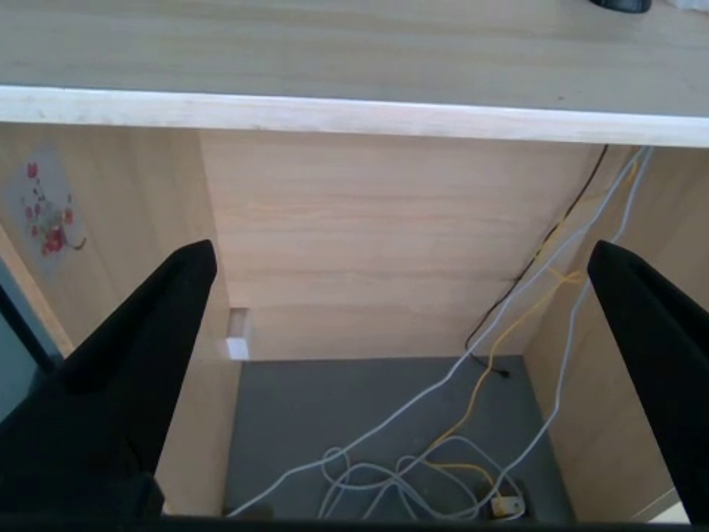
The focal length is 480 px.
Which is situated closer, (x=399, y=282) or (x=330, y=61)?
(x=330, y=61)

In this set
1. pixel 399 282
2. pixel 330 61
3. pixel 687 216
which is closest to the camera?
pixel 330 61

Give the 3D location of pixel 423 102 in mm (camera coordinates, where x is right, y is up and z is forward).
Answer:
(34, 81, 240)

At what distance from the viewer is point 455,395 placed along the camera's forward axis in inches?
45.65

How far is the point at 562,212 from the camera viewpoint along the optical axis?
0.920 metres

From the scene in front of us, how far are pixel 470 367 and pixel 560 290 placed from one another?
300mm

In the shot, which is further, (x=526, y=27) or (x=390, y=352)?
(x=390, y=352)

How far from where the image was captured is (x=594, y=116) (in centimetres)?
24.9

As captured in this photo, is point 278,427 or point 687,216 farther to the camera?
point 278,427

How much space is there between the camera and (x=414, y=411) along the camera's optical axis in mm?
1130

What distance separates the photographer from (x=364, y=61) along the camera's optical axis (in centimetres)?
26.5

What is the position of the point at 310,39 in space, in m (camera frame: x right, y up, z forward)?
(-0.025, 0.130, 0.280)

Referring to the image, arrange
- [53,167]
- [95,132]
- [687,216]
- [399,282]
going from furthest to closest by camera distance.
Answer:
[399,282] > [687,216] > [95,132] > [53,167]

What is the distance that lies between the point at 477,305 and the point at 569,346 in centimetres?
21.4

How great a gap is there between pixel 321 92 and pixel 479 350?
1.093 m

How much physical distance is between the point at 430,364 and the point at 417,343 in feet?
0.207

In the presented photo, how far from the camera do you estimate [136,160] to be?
1.692 feet

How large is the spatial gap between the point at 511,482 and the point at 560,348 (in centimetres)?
31.8

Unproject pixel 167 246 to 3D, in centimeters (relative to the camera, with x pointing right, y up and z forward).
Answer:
(-23.3, 2.4, 61.0)

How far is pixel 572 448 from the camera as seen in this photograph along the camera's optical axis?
3.361 ft

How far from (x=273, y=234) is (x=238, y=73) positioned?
26.92 inches

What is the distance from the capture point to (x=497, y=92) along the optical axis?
0.828 ft

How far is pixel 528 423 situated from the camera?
44.53 inches
